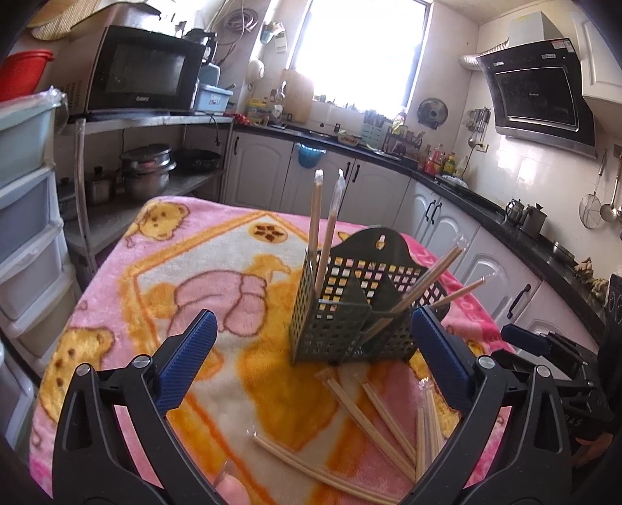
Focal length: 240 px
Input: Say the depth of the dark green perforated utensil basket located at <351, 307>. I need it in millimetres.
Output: 231 mm
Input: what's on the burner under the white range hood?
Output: the range hood is black, not white, and no burner is clearly visible under it
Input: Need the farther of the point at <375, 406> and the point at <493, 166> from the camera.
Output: The point at <493, 166>
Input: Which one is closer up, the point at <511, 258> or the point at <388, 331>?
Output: The point at <388, 331>
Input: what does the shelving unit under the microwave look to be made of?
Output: metal, probably steel
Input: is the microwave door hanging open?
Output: no, it's shut
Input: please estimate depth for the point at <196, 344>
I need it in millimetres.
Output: 85 mm
